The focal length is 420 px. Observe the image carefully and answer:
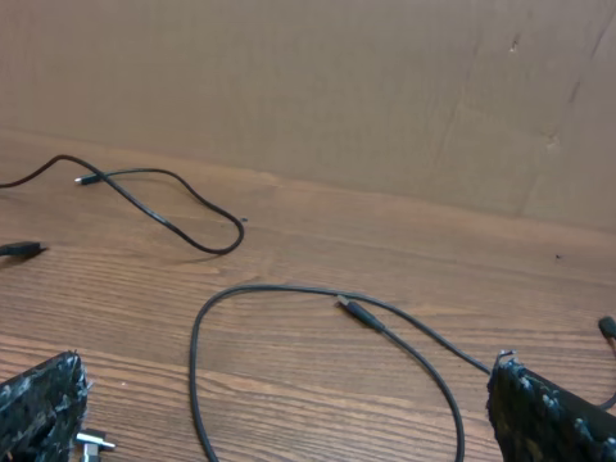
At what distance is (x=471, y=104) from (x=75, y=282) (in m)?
0.520

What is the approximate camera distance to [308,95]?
1.875ft

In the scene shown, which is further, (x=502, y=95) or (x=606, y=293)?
(x=502, y=95)

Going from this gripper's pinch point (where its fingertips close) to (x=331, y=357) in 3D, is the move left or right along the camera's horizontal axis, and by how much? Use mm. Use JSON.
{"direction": "right", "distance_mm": 23}

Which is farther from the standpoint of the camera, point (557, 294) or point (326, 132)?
point (326, 132)

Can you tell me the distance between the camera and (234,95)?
0.576m

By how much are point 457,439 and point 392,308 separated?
0.427 feet

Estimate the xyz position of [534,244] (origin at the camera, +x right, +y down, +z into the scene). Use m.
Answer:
(0.301, 0.018, 0.562)

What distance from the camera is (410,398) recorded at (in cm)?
30.7

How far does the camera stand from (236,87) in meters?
0.571

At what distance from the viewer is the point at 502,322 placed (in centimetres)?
40.3

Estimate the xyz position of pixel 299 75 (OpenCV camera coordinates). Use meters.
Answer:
(-0.012, -0.210, 0.560)

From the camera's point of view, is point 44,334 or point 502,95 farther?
point 502,95

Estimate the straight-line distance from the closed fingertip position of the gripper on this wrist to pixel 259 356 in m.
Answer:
0.232

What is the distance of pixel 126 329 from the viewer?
1.036 ft

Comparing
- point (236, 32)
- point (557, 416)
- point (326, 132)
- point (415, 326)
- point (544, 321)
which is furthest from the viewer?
point (326, 132)

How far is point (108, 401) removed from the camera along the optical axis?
26.2cm

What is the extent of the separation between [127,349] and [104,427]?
0.205 feet

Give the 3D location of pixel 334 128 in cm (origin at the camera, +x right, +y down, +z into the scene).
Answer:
(3.7, -14.4, 59.0)

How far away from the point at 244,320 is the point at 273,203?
22.0cm

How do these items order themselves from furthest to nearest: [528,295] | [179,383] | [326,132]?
[326,132] > [528,295] > [179,383]

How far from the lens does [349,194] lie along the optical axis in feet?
1.981

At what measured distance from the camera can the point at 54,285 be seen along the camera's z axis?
342mm

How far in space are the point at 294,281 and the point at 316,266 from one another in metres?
0.037

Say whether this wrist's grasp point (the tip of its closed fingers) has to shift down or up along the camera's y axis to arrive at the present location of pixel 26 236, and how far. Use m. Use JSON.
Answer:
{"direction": "up", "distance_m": 0.028}

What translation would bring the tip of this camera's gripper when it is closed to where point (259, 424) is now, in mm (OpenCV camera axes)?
(-27, 91, 172)

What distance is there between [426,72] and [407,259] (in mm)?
256
